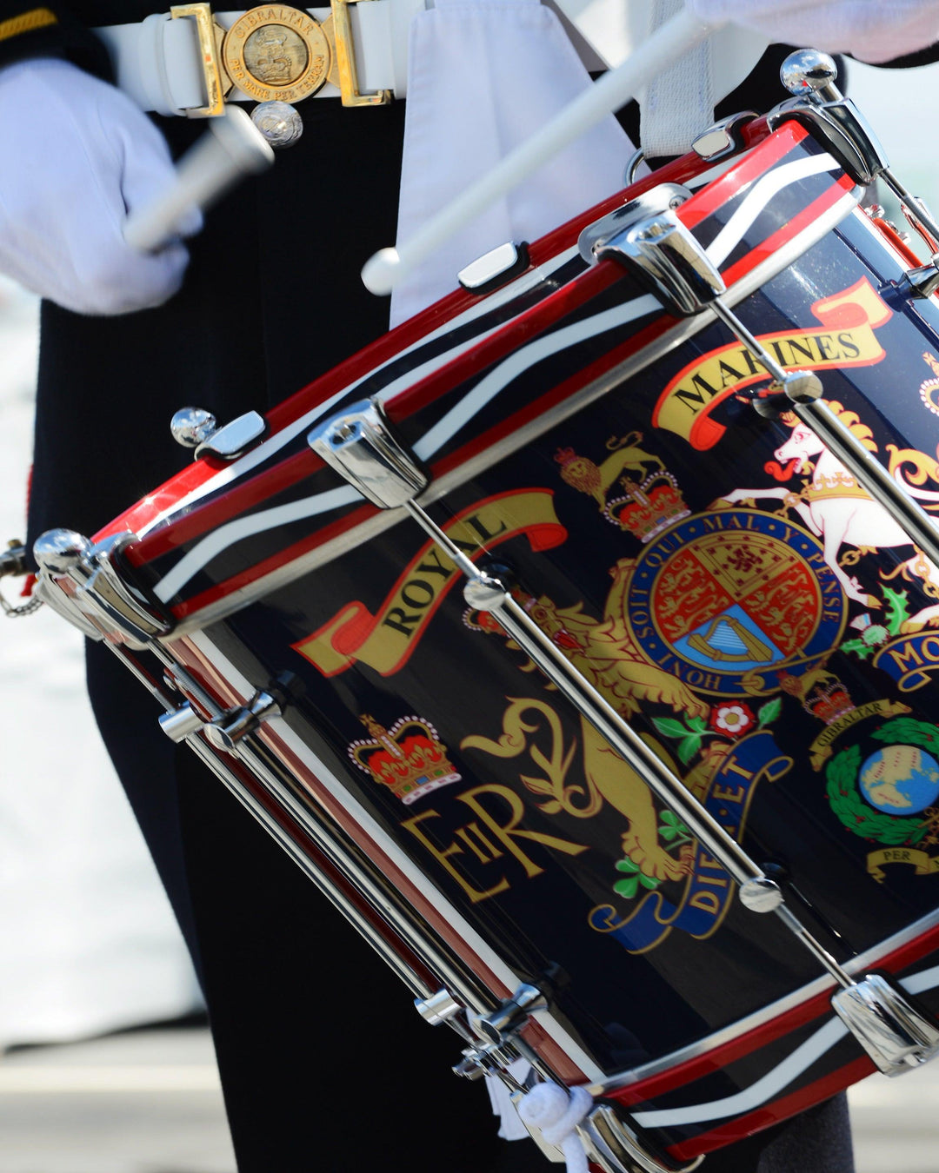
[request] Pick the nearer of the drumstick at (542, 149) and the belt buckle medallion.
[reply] The drumstick
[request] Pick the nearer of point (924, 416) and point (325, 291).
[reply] Point (924, 416)
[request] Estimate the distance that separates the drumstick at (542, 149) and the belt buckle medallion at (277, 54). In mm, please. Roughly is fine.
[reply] 229 mm
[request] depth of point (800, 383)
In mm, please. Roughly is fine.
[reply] 750 mm
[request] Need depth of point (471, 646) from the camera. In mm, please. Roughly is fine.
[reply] 783 mm
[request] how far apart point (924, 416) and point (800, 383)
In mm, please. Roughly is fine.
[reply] 70 mm
